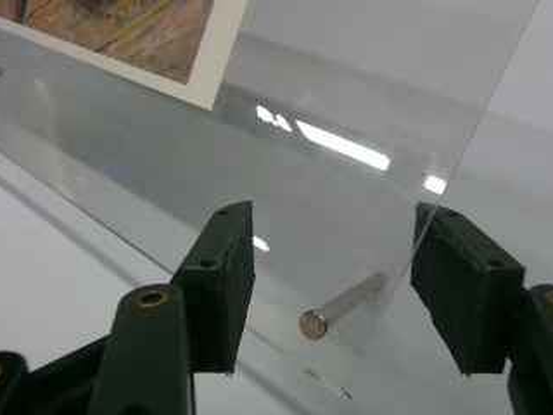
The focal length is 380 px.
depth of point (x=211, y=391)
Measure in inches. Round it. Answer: 6 in.
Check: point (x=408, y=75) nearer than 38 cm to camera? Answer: Yes.
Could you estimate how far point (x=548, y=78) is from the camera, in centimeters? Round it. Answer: 21 cm or so.
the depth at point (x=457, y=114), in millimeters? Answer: Close to 200 mm.
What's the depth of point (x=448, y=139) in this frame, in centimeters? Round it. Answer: About 19 cm from the camera.
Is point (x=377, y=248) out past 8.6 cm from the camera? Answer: Yes.
